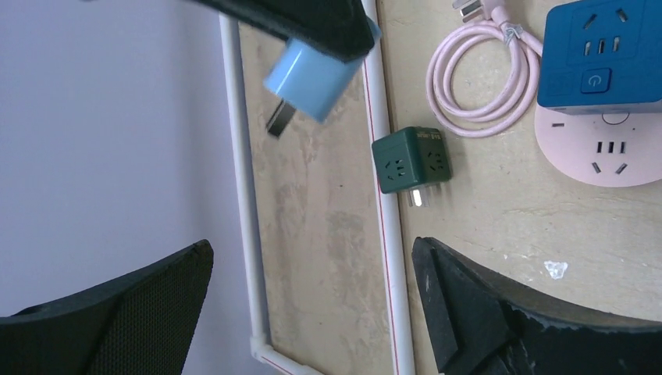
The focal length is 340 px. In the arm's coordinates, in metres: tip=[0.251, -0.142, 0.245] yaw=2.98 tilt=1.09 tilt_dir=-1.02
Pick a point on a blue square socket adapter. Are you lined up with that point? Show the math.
Blue square socket adapter: pixel (600, 70)
Spot straight below the gripper: (532, 202)
Gap right in the image ~ 0.063 m
Gap up in the image ~ 0.086 m
Image right, in the arm's axes = (cos(yaw), sin(yaw)) = (cos(2.98), sin(2.98)) = (-0.987, 0.161)
Image up, in the arm's axes = (-sin(yaw), cos(yaw)) = (-0.161, -0.987)
Move = gap right * image right + gap up * image up = 0.063 * (-0.987, 0.161) + 0.086 * (-0.161, -0.987) = (-0.076, -0.075) m
Target = tip + move = (0.251, -0.142) + (-0.076, -0.075) = (0.175, -0.217) m
Distance to move = sqrt((-0.076)**2 + (-0.075)**2) = 0.107 m
Lined up (within 0.02 m)? 0.107 >= 0.02, so no
